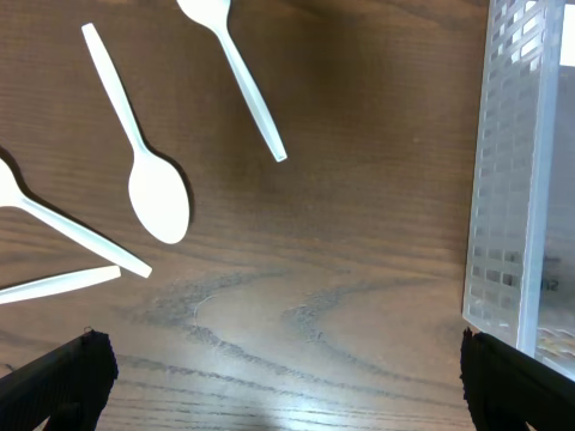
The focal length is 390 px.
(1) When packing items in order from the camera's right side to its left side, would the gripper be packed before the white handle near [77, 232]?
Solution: yes
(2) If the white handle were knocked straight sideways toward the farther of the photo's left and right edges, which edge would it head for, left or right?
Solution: right
